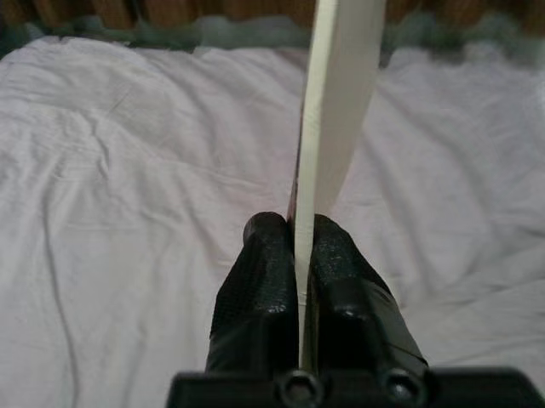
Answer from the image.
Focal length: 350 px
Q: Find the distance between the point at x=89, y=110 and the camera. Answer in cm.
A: 68.1 centimetres
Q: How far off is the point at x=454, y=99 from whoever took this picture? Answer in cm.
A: 62.4 centimetres
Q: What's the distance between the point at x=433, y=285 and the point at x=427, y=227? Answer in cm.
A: 8.7 centimetres
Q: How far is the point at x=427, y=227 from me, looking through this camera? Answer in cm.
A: 40.6 centimetres
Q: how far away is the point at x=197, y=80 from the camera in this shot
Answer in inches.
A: 29.8 inches
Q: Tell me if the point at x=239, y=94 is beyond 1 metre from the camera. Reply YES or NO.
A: NO
